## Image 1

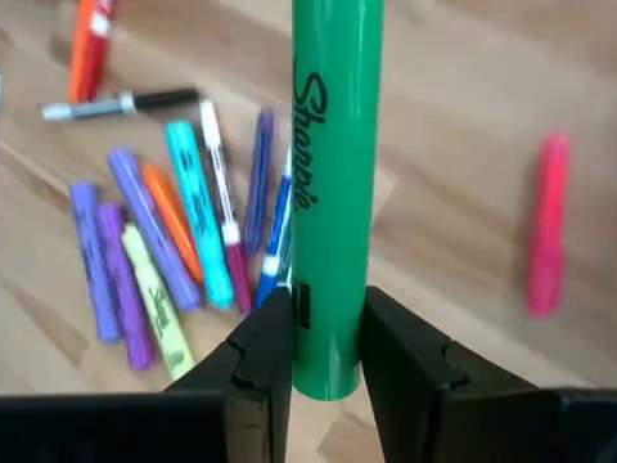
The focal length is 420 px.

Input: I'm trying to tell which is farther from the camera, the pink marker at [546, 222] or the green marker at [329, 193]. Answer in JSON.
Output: {"result": "pink marker"}
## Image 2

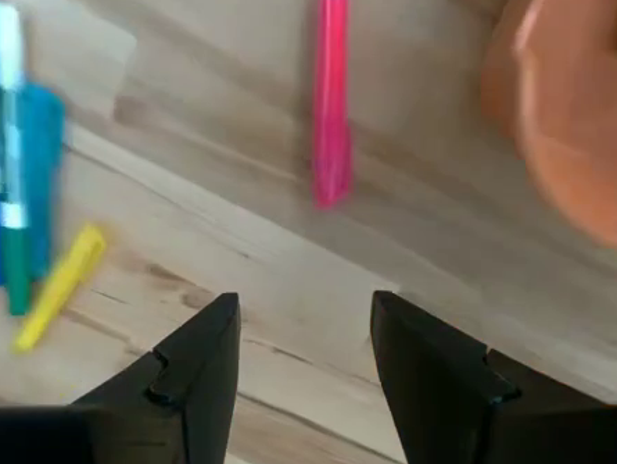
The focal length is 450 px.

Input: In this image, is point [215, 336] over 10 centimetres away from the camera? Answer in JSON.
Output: {"result": false}
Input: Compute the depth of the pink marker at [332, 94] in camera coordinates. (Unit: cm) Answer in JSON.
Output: {"result_cm": 17.1}
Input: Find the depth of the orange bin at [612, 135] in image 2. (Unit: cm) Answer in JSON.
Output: {"result_cm": 17.9}
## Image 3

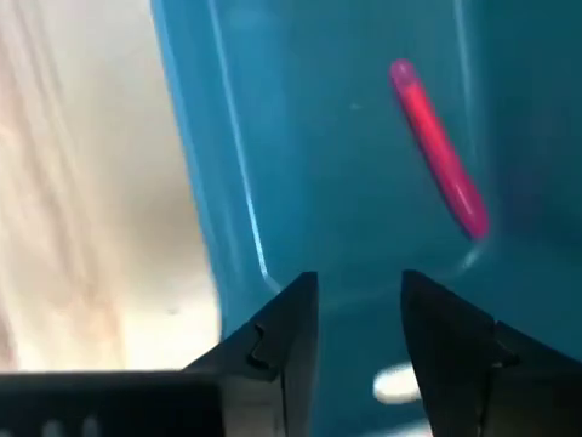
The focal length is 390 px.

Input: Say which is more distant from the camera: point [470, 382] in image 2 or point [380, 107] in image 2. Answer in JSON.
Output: {"result": "point [380, 107] in image 2"}
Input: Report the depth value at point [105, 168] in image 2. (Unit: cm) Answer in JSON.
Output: {"result_cm": 18.7}
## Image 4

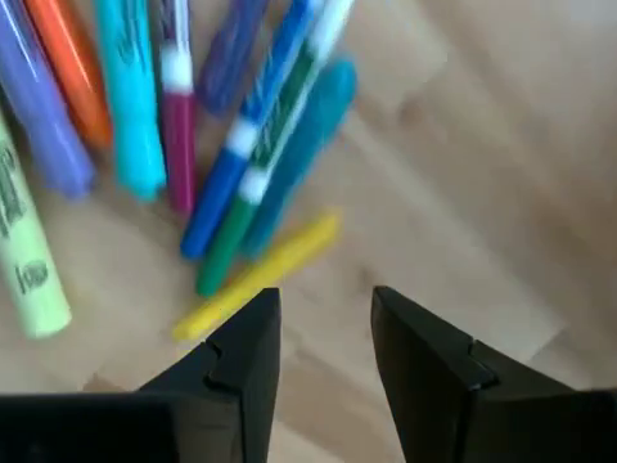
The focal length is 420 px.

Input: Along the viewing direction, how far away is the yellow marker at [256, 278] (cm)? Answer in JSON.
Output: {"result_cm": 17.9}
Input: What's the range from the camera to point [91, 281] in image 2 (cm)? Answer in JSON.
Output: {"result_cm": 20.7}
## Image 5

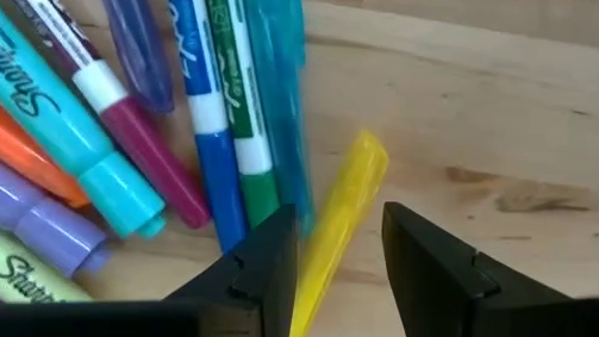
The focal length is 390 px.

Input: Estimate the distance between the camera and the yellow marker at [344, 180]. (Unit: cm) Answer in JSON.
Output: {"result_cm": 12.5}
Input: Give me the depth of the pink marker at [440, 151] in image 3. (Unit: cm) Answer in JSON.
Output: {"result_cm": 17.6}
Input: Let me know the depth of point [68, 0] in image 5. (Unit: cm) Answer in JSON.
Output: {"result_cm": 11.6}
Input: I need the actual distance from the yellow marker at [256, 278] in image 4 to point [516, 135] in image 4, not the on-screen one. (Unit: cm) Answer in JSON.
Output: {"result_cm": 13.3}
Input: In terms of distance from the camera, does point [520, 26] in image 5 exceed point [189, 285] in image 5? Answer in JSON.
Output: {"result": true}
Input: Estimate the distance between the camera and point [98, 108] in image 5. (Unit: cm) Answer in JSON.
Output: {"result_cm": 11.8}
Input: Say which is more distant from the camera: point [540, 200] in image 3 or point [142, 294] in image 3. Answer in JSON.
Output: {"result": "point [142, 294] in image 3"}
